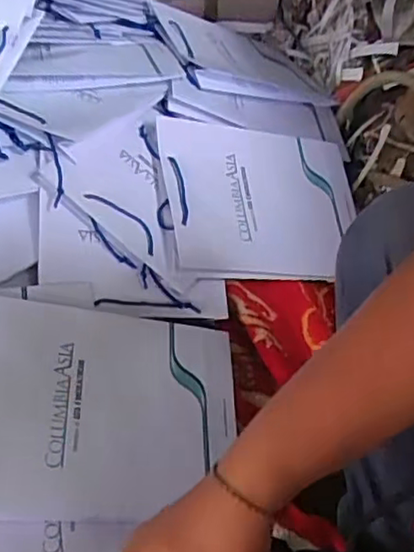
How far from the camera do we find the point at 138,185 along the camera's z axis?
905mm

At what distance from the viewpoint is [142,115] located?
0.956 m

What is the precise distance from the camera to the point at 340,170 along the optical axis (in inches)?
41.10

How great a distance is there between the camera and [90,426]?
0.735 metres

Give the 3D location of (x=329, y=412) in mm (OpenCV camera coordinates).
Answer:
(74, 83, 371)

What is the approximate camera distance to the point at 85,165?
882 mm

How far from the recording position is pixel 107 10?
1.040 metres

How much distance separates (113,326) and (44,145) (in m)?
0.277

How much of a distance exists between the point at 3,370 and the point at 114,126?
1.299ft

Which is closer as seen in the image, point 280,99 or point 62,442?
point 62,442

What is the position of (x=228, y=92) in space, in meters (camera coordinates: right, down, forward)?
(0.036, -0.306, 1.035)

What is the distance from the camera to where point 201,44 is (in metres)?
1.065

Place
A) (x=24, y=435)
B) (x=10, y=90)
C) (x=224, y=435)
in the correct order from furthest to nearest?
(x=10, y=90) > (x=224, y=435) > (x=24, y=435)

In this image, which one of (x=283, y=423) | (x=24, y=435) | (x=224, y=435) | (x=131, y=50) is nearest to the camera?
(x=283, y=423)

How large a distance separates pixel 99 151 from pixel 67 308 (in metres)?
0.238

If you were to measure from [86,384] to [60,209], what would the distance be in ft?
0.825

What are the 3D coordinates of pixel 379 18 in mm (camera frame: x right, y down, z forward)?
(326, -485, 1151)

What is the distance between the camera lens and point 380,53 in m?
1.137

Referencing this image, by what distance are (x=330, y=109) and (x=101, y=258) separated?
1.742 ft

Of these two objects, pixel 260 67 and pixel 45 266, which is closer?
pixel 45 266

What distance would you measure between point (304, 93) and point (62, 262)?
1.830 feet

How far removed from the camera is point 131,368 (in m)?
0.798
